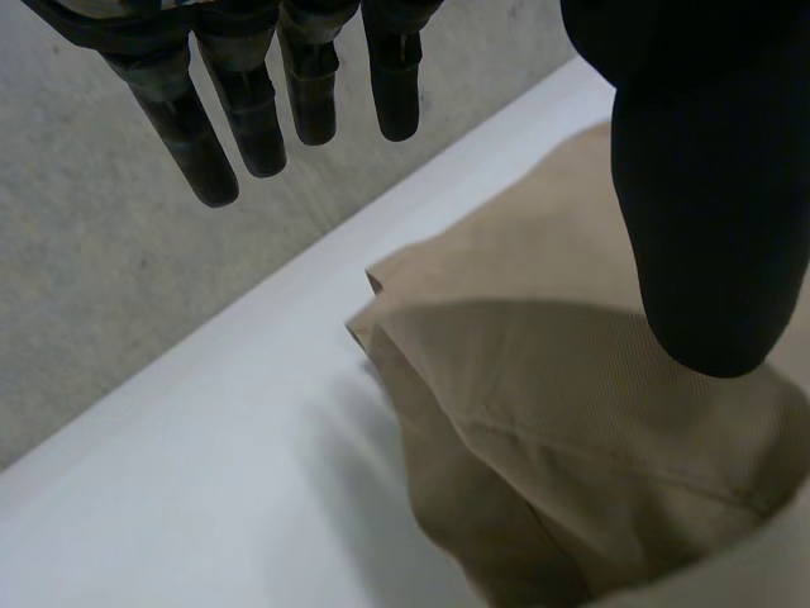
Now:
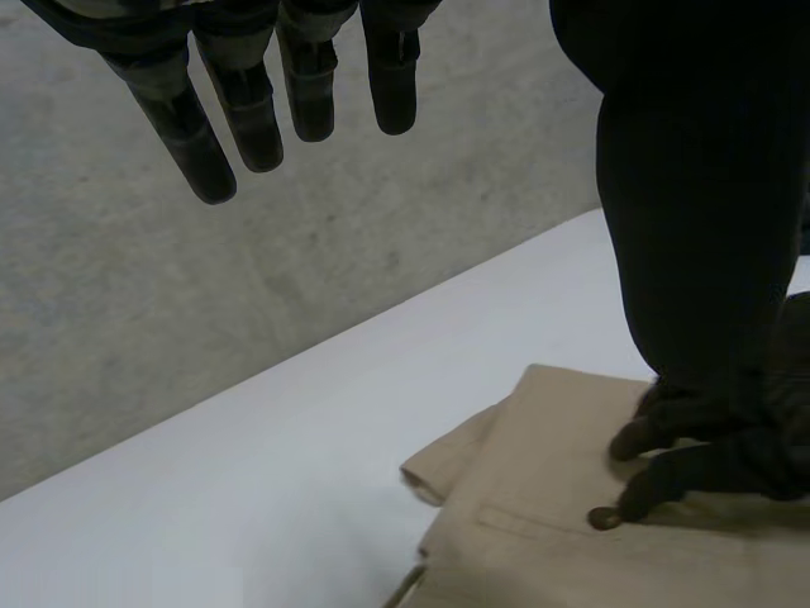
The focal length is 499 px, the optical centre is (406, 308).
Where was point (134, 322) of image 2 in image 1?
[157, 213]
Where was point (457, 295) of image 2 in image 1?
[504, 124]
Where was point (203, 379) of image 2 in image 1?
[245, 267]
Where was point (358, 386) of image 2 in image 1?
[417, 222]
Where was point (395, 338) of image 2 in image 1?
[445, 177]
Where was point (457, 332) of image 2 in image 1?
[517, 147]
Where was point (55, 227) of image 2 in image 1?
[40, 113]
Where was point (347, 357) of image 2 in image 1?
[395, 208]
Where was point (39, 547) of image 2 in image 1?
[116, 441]
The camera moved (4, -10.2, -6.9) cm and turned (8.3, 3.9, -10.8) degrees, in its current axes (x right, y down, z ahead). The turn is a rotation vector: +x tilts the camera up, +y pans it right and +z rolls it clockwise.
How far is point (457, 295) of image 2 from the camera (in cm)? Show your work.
In image 1: (504, 124)
Lens distortion: small
Without the rotation = (504, 124) rotated by (-8.3, -3.9, 10.8) degrees = (491, 221)
Disparity in y = 221 - 295 = -74 px
Pixels from centre = 221 - 308 = -87 px
Depth = (focal length * move down - pixels from centre * move ahead) / disparity = (499 * (-10.2) - (-87) * (-6.9)) / (-74) = (-5089.8 - 600.3) / (-74) = -5690.1 / (-74) = 76.9 cm
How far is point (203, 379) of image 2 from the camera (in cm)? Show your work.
In image 1: (245, 267)
Lens distortion: small
Without the rotation = (245, 267) rotated by (-8.3, -3.9, 10.8) degrees = (212, 306)
Disparity in y = 306 - 379 = -73 px
Pixels from centre = 306 - 308 = -2 px
Depth = (focal length * move down - pixels from centre * move ahead) / disparity = (499 * (-10.2) - (-2) * (-6.9)) / (-73) = (-5089.8 - 13.8) / (-73) = -5103.6 / (-73) = 69.9 cm
